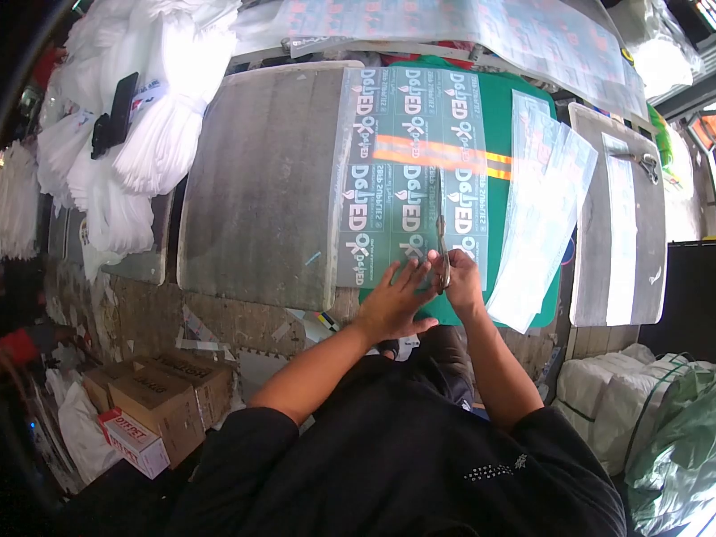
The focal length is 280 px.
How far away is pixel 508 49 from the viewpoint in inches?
16.78

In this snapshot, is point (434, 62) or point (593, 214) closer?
point (593, 214)

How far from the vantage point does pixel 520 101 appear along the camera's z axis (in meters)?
0.452

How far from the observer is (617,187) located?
42.5cm

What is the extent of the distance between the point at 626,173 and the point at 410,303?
2.166ft

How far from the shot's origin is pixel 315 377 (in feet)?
1.162

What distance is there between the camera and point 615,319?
17.35 inches

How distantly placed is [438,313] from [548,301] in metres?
0.242

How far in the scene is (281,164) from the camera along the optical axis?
0.513 m

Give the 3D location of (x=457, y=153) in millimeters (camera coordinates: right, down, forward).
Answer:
(185, -224, 473)

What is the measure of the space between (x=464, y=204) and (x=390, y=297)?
0.729 ft

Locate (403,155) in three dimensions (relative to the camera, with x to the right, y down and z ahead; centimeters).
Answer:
(8.1, -21.4, 48.6)

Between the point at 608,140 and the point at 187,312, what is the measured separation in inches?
82.56

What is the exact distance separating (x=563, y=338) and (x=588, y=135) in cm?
123.2

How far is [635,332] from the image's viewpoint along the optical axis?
1.278 meters

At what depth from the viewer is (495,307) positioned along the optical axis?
481 mm

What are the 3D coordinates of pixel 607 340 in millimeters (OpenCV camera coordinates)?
(1709, 529, 1273)

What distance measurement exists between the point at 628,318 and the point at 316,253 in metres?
0.768

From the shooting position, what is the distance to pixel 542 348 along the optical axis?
1228 millimetres
